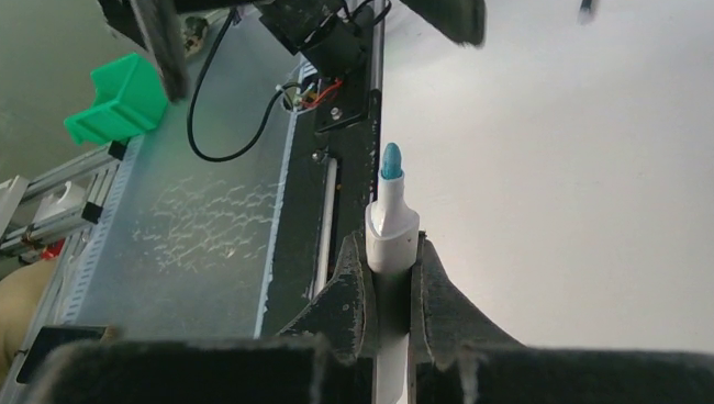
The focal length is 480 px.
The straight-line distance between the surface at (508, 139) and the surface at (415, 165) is 9.3 centimetres.
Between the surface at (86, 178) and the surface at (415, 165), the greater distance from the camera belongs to the surface at (86, 178).
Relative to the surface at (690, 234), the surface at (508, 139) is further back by 11.9 centimetres.
